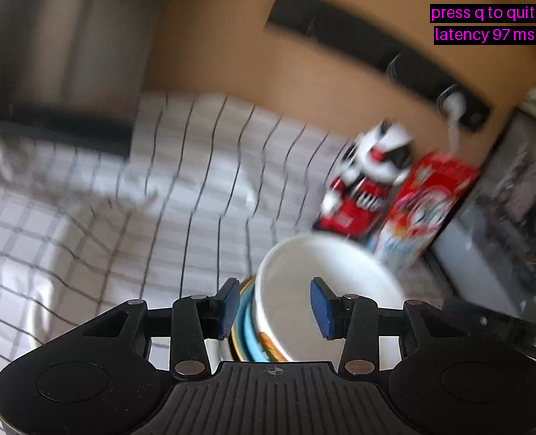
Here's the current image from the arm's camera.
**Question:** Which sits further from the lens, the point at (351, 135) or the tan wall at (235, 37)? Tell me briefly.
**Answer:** Looks like the point at (351, 135).

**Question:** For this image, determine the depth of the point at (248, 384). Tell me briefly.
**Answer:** It's 2.2 in away.

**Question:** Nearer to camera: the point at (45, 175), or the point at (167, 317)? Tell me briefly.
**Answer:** Pretty sure it's the point at (167, 317).

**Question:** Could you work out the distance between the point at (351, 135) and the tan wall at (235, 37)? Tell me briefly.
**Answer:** I get 10.8 in.

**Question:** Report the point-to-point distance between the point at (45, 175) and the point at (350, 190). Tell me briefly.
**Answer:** 20.2 in or so.

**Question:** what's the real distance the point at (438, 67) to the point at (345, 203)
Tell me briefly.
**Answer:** Looks like 12.5 in.

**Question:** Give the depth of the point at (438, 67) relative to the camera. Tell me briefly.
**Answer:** Approximately 16.1 in.

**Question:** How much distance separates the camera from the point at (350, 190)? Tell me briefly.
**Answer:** The camera is 17.6 in from the point at (350, 190).

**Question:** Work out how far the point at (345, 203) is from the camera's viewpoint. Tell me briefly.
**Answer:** Close to 18.0 in.

